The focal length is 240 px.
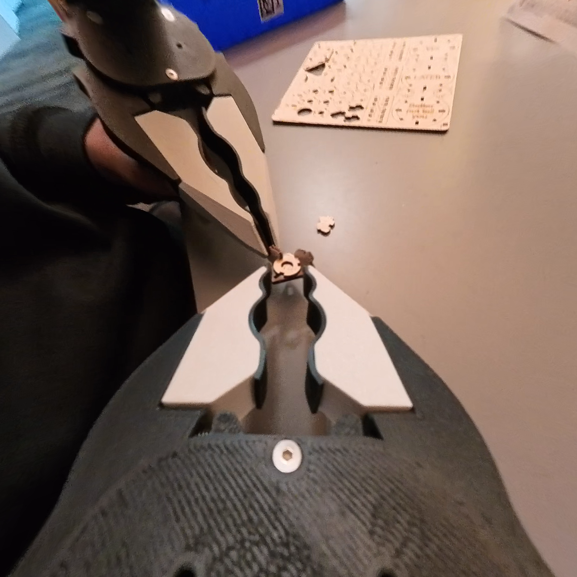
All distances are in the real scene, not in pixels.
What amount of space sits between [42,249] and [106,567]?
198 millimetres

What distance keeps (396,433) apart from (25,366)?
0.579ft

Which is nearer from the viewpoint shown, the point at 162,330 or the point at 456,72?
the point at 162,330

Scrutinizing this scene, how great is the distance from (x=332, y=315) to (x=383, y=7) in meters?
0.53

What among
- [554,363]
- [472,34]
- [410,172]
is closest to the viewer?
[554,363]

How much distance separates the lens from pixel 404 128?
24.3 cm

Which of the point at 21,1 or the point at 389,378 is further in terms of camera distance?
the point at 21,1

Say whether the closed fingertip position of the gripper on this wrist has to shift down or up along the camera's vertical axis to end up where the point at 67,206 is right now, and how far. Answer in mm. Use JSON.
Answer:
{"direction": "up", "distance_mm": 48}

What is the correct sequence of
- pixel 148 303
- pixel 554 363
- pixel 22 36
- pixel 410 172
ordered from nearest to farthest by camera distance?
1. pixel 554 363
2. pixel 148 303
3. pixel 410 172
4. pixel 22 36

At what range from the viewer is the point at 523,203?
0.615ft

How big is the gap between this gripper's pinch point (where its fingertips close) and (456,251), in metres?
0.13

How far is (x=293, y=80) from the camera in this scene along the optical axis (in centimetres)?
31.2

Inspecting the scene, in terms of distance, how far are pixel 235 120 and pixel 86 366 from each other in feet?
0.58

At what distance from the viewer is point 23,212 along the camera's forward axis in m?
0.15

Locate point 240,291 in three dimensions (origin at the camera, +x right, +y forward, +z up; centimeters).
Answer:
(-2.1, 10.7, -0.1)

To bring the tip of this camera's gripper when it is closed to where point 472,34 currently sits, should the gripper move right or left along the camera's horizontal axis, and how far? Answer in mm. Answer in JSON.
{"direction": "right", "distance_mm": 228}

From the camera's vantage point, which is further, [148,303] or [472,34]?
[472,34]

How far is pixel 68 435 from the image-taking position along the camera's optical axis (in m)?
0.13

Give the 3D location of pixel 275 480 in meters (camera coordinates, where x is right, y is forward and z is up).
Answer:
(-0.003, 0.046, -0.037)

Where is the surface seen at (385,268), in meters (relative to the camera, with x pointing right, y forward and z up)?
(0.073, 0.183, 0.015)

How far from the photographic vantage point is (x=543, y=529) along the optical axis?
0.367ft

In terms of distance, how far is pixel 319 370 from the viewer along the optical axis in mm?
72

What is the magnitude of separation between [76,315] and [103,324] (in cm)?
1.5

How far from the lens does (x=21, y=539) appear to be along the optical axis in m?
0.12

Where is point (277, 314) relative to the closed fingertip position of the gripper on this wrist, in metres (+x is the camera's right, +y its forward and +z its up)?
(-0.008, 0.027, -0.034)

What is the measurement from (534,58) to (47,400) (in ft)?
1.69

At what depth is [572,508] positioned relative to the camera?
0.372ft
